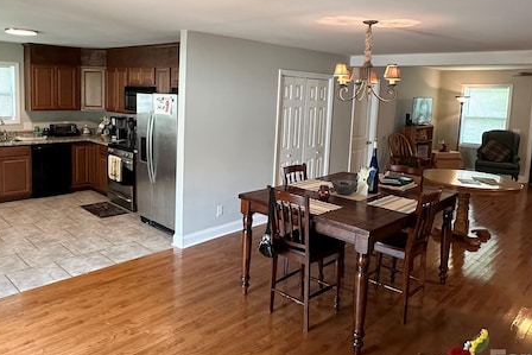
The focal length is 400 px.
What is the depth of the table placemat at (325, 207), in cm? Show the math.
Edges: (308, 200), (340, 208)
Real span: about 26.6 cm
Span in pixels = sqrt((340 - 308)^2 + (208 - 200)^2) = 33 px
Distance from the camera = focal length * real span / span in pixels = 400 * 26.6 / 33 = 322.4 cm
